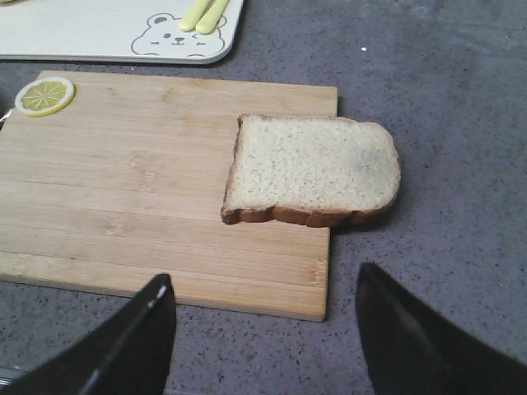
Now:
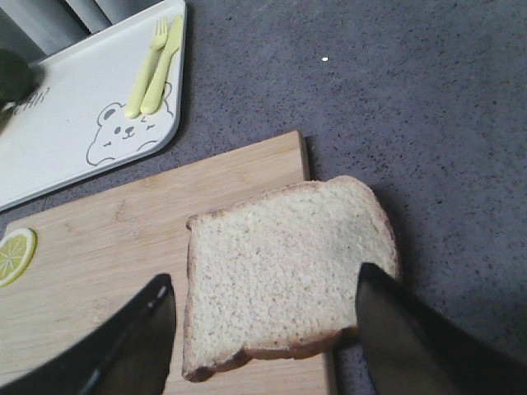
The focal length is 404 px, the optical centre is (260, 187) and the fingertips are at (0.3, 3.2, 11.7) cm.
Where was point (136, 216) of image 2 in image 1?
[183, 102]
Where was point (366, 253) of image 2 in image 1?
[379, 173]
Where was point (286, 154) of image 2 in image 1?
[324, 99]
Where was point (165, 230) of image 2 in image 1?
[209, 120]
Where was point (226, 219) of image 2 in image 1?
[274, 124]
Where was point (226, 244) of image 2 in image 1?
[271, 140]
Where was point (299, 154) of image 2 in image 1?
[335, 103]
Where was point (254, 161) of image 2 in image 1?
[297, 96]
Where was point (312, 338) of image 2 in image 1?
[330, 211]
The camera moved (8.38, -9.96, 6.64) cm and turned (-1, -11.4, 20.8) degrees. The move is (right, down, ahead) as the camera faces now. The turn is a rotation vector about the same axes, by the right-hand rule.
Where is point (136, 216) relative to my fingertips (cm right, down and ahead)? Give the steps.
Same point in image 1: (183, 102)
Lens distortion: small
Corrected for the turn = (183, 102) rotated by (1, 11.4, -20.8) degrees = (237, 115)
Parallax in x = 237 - 136 = 101 px
Pixels from centre = 237 - 260 = -23 px
Depth = (focal length × move right - pixels from centre × move ahead) / parallax = (404 × 8.38 - (-23) × 6.64) / 101 = (3385.52 - (-152.72)) / 101 = 3538.24 / 101 = 35.0 cm
Right of the camera = (x - centre x) × depth / focal length = (136 - 260) × 35.0 / 404 = -10.7 cm
Down from the camera = (y - centre y) × depth / focal length = (216 - 187) × 35.0 / 404 = 2.5 cm
Offset = (right, down, depth) - fingertips = (-10.7, 2.5, 35.0) - (0.3, 3.2, 11.7) = (-11.0, -0.7, 23.3) cm
Is that point where the fingertips would close? no
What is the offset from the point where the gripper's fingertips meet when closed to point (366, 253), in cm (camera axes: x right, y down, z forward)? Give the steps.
Same point in image 1: (379, 173)
Lens distortion: small
Corrected for the turn = (379, 173) rotated by (1, 11.4, -20.8) degrees = (456, 105)
Parallax in y = 105 - 253 = -148 px
Pixels from centre = 105 - 187 = -82 px
Depth = (focal length × move down - pixels from centre × move ahead) / parallax = (404 × (-9.96) - (-82) × 6.64) / (-148) = (-4023.84 - (-544.48)) / (-148) = -3479.36 / (-148) = 23.5 cm
Right of the camera = (x - centre x) × depth / focal length = (366 - 260) × 23.5 / 404 = 6.2 cm
Down from the camera = (y - centre y) × depth / focal length = (253 - 187) × 23.5 / 404 = 3.8 cm
Offset = (right, down, depth) - fingertips = (6.2, 3.8, 23.5) - (0.3, 3.2, 11.7) = (5.9, 0.6, 11.8) cm
Is that point where the fingertips would close? no
